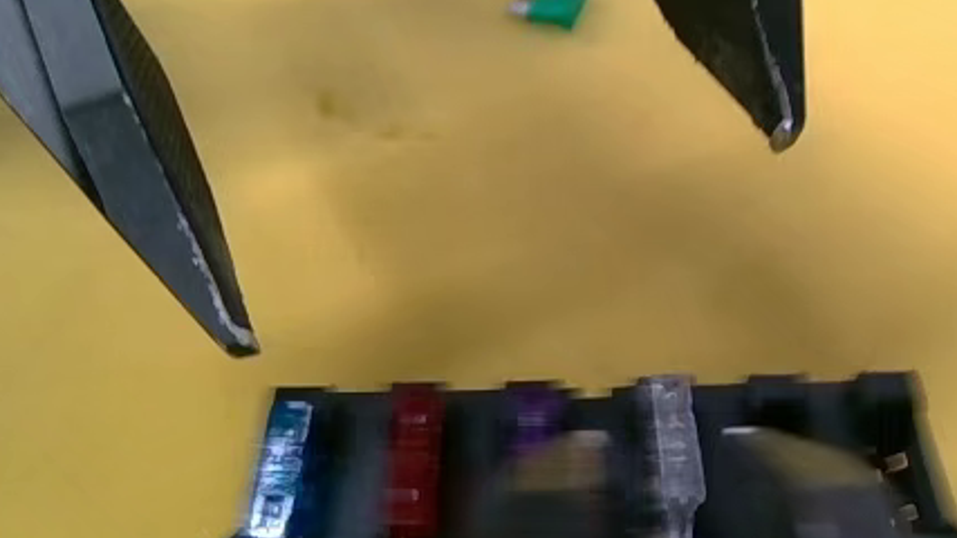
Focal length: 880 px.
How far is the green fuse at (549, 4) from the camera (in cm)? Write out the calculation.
True span ≈ 1.7 cm
Endpoints: (512, 4), (586, 4)
Apparent span = 586 - 512 = 74 px
Depth = focal length × true span / apparent span = 880 × 1.7 / 74 = 20.2 cm
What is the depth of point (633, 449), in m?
0.115
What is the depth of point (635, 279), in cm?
15.6
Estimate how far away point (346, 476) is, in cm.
11.5
